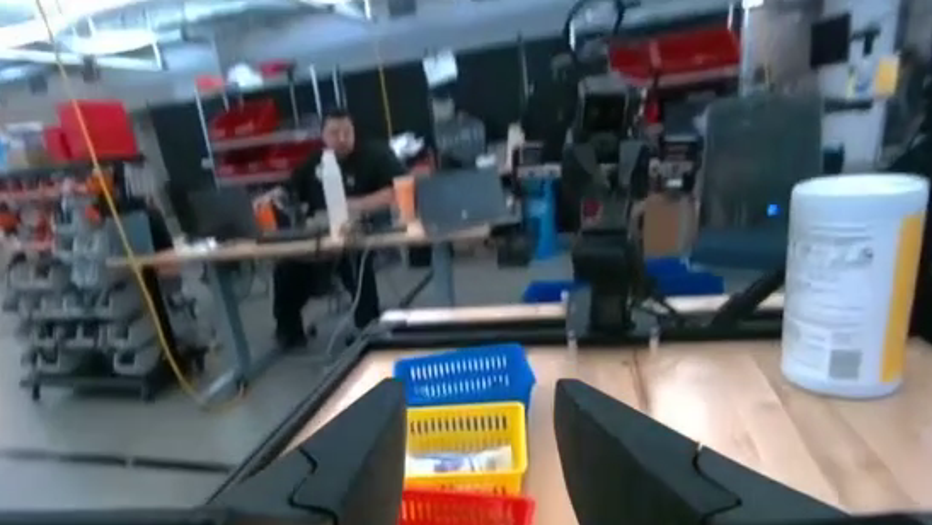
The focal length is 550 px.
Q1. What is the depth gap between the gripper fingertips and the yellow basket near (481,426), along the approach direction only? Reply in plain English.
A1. About 377 mm, forward only.

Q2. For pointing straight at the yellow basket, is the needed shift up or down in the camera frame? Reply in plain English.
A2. Down, toward the yellow basket.

